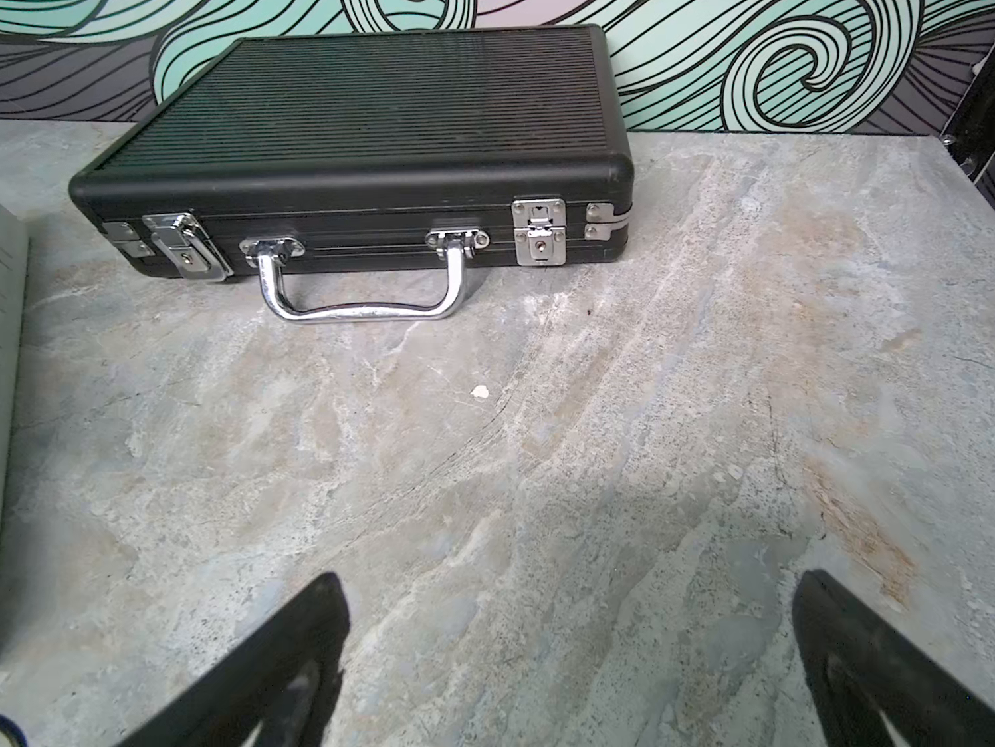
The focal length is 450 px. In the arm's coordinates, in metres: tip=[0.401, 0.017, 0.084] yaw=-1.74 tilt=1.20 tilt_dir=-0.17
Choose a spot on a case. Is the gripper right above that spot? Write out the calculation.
Case: pixel (387, 149)
Spot straight below the gripper: (564, 668)
Gap right in the picture ≈ -0.098 m
Gap up in the picture ≈ 0.213 m
Picture right, in the arm's axes = (cos(yaw), sin(yaw)) = (cos(-1.74), sin(-1.74)) = (-0.168, -0.986)
Picture up, in the arm's axes = (-sin(yaw), cos(yaw)) = (0.986, -0.168)
Move = gap right × picture right + gap up × picture up = -0.098 × (-0.168, -0.986) + 0.213 × (0.986, -0.168) = (0.226, 0.061) m
Goal = tip + move = (0.401, 0.017) + (0.226, 0.061) = (0.627, 0.078) m
Length of the move = √(0.226² + 0.061²) = 0.234 m
Lined up (within 0.02 m)? 0.234 ≥ 0.02, so no
